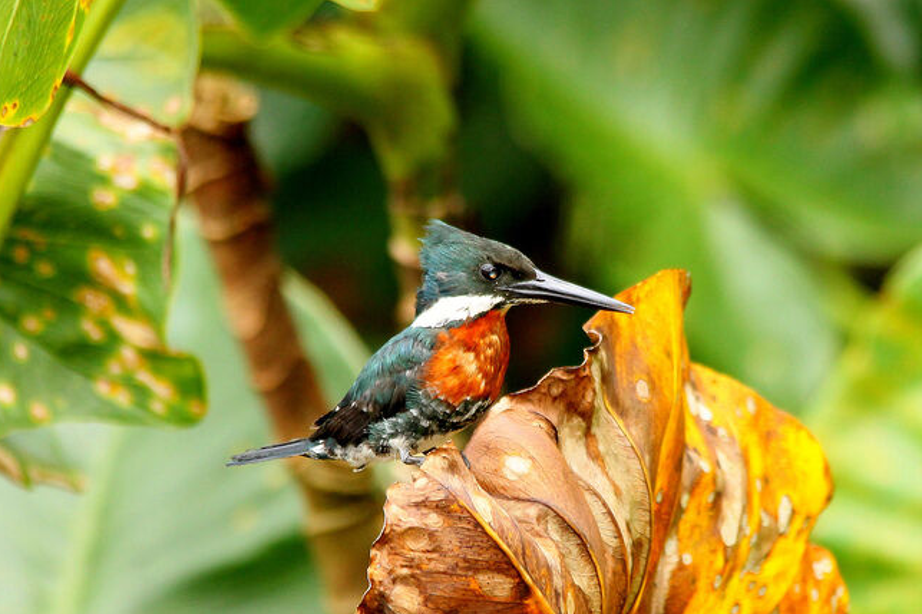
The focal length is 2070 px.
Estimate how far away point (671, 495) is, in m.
0.749
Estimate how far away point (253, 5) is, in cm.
94.5
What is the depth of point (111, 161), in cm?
91.7
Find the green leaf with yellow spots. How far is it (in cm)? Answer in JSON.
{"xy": [63, 218], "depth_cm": 91.0}
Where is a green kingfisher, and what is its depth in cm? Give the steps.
Position in the image: (436, 355)
Edges: (228, 464), (531, 261)
Apparent size = √((531 - 228)² + (464 - 261)²) = 365 px
Physical size ≈ 13.1 cm
Depth = focal length × physical size / apparent size = 2070 × 13.1 / 365 = 74.3 cm
